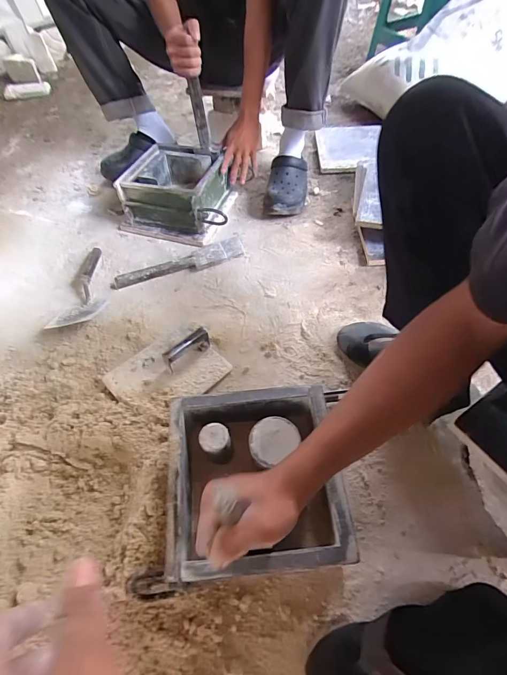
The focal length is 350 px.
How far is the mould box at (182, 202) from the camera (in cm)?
96.5
